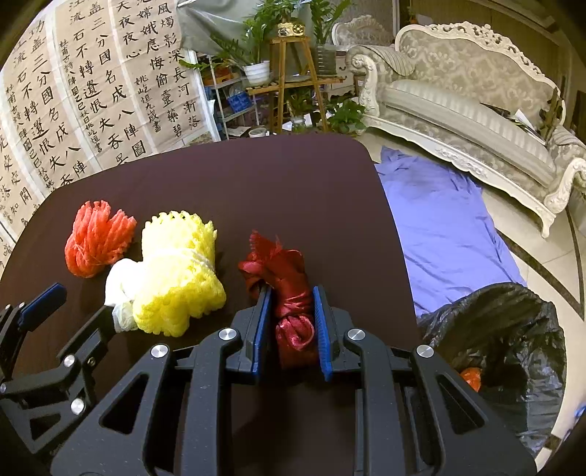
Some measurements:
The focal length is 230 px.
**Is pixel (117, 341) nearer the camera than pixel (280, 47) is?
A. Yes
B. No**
A

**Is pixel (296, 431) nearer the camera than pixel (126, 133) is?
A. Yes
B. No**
A

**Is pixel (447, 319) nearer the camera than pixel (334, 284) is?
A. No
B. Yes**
A

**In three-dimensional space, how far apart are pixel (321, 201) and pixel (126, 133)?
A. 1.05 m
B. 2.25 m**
A

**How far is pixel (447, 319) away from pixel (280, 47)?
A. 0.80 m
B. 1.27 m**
B

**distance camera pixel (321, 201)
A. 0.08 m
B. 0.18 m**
B

